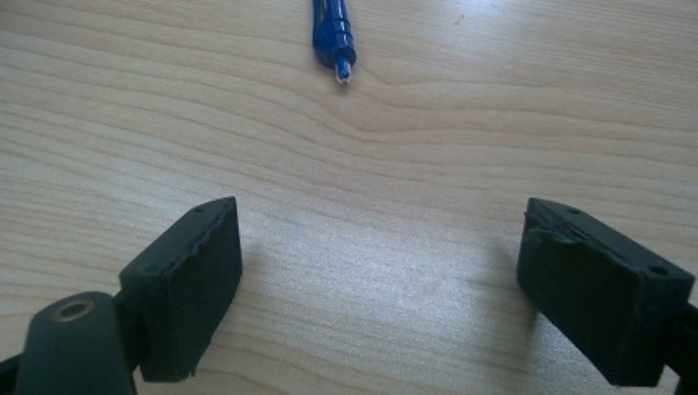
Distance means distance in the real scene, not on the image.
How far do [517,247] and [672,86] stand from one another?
0.325ft

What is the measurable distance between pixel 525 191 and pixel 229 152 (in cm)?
10.0

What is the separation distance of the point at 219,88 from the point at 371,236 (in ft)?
0.273

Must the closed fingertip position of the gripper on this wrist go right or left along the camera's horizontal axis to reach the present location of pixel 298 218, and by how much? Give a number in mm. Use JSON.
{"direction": "left", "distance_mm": 24}

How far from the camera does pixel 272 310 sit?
0.099 meters

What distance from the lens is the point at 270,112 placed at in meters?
0.132

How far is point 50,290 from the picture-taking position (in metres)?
0.100

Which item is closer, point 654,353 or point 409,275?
point 654,353

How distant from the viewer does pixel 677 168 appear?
121mm

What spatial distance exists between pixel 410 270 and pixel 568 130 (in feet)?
0.262

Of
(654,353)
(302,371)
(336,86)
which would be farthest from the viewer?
(336,86)

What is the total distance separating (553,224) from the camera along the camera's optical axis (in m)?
0.078

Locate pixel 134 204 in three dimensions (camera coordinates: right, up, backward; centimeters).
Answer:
(-6.8, -0.2, -11.3)

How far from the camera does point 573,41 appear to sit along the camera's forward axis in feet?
0.489

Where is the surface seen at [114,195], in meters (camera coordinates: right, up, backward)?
(-0.075, 0.001, -0.115)

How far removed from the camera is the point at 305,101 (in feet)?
0.440

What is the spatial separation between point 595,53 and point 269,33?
0.136 metres

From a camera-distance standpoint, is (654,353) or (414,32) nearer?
(654,353)

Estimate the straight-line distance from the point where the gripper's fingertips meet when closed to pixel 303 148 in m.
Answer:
0.035

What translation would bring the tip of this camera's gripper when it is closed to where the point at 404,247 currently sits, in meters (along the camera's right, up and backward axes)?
(0.008, -0.009, 0.005)

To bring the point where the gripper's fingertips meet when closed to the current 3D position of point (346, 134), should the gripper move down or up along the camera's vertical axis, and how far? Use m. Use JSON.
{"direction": "up", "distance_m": 0.029}

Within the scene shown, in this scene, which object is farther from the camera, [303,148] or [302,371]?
[303,148]

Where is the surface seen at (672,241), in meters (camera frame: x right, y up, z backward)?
(0.099, -0.014, -0.109)

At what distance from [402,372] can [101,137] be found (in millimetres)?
126

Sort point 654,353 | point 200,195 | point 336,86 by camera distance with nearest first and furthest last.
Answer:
point 654,353 → point 200,195 → point 336,86

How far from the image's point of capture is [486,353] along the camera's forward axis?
9.4 cm

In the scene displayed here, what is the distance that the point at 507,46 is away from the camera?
14.8 centimetres
